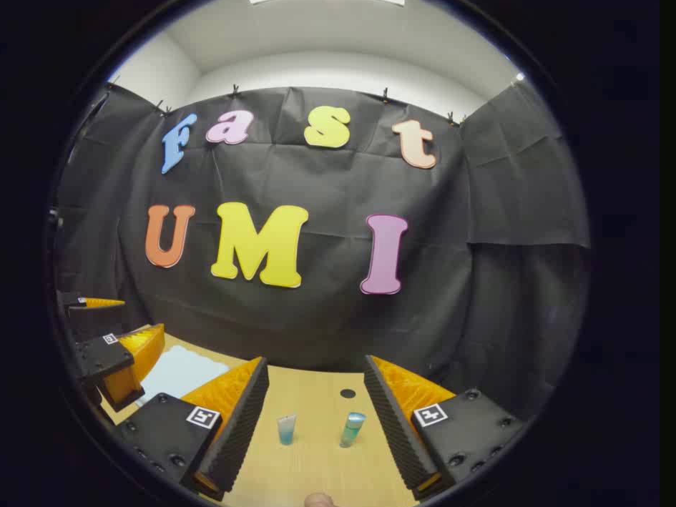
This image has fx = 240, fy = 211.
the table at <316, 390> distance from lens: 68 cm.
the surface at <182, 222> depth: 82 cm.
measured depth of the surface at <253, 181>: 82 cm.
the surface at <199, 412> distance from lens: 6 cm.
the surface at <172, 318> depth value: 80 cm.
